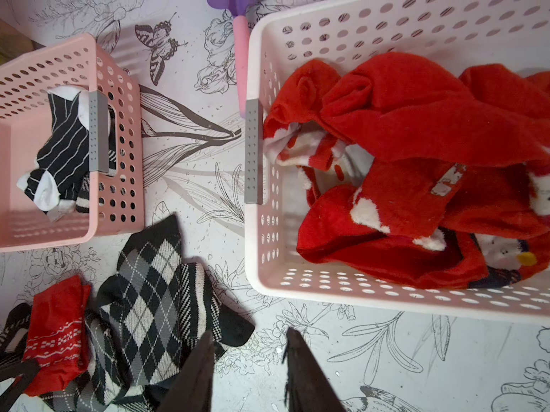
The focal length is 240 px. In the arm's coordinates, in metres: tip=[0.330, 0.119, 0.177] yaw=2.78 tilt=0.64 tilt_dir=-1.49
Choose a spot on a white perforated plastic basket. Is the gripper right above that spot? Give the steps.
White perforated plastic basket: at (258, 252)
Where the gripper would land: (286, 297)
Gap right in the image ≈ -0.021 m
Gap up in the image ≈ 0.030 m
Image right, in the arm's axes = (cos(yaw), sin(yaw)) = (cos(2.78), sin(2.78)) = (-0.935, 0.354)
Image up, in the arm's axes = (-sin(yaw), cos(yaw)) = (-0.354, -0.935)
Move = gap right × image right + gap up × image up = -0.021 × (-0.935, 0.354) + 0.030 × (-0.354, -0.935) = (0.009, -0.035) m
Target = tip + move = (0.330, 0.119) + (0.009, -0.035) = (0.339, 0.084) m
Distance to move = √(0.009² + (-0.035)²) = 0.036 m
Lined up (within 0.02 m)? 0.036 ≥ 0.02, so no
